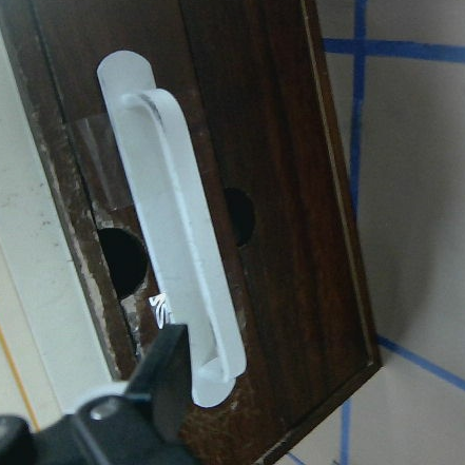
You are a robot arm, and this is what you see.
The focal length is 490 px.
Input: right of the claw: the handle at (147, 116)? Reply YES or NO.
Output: NO.
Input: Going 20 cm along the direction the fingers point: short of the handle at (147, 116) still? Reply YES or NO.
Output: NO.
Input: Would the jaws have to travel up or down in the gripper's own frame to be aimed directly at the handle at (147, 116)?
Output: Up.
